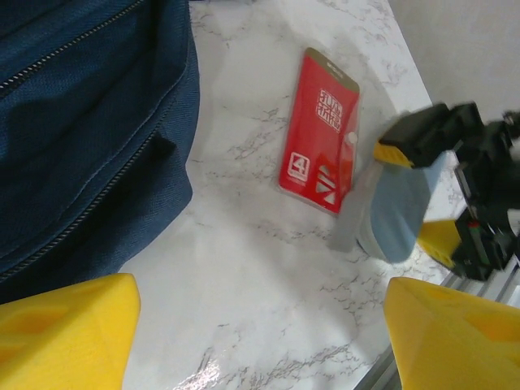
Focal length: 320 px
[request] How far does the hand have to reach forward to get level with the zipper teeth at pixel (20, 77)? Reply in plain English.
[reply] About 1.3 inches along the axis.
[request] In image terms, is the zipper teeth at pixel (20, 77) left of the end effector? Yes or no?
[reply] yes
[request] If I wanted my jaws lined up with the bag at pixel (100, 76), how far would I slide sideways? Reply in plain English.
[reply] Approximately 2.4 inches to the left.
